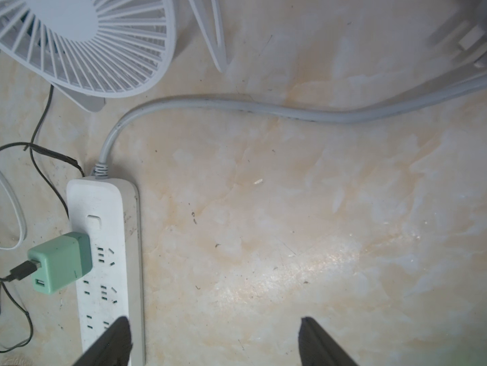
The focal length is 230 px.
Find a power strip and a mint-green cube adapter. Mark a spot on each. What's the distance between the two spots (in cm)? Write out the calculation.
Power strip: at (101, 201), depth ≈ 21.8 cm
Mint-green cube adapter: at (63, 257), depth ≈ 21.0 cm
Difference in the image plane ≈ 5.7 cm
Depth difference = 21.8 − 21.0 = 0.8 cm
Distance = √(difference in the image plane² + depth difference²) = √(5.7² + 0.8²) = 5.8 cm
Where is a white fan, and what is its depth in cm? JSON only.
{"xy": [90, 30], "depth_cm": 13.3}
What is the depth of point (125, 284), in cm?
23.1
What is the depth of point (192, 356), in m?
0.252
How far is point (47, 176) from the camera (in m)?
0.283
